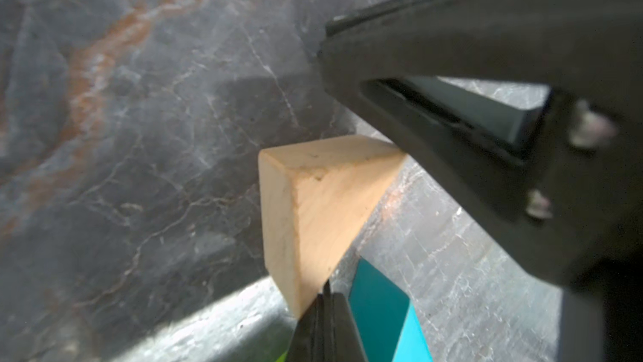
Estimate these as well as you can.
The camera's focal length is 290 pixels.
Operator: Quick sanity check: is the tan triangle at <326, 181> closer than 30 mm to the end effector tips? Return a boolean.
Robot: false
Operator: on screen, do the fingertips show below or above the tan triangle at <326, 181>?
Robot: below
